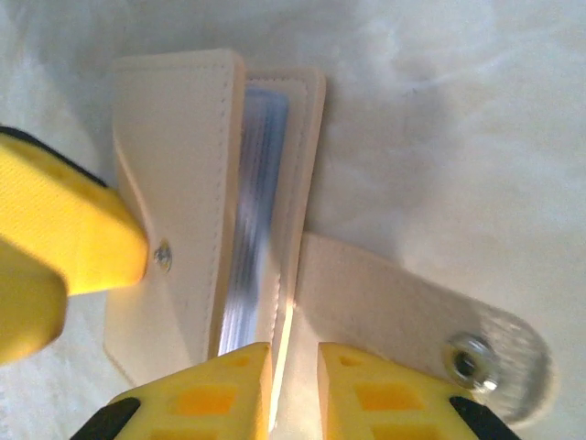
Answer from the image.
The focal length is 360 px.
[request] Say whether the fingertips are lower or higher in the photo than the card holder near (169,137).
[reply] Lower
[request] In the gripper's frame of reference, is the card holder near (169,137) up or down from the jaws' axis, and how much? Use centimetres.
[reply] 5.1 cm up
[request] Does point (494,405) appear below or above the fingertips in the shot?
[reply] Below
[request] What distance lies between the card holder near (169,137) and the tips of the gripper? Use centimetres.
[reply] 6.8 cm
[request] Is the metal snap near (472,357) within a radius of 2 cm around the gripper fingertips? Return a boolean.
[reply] False
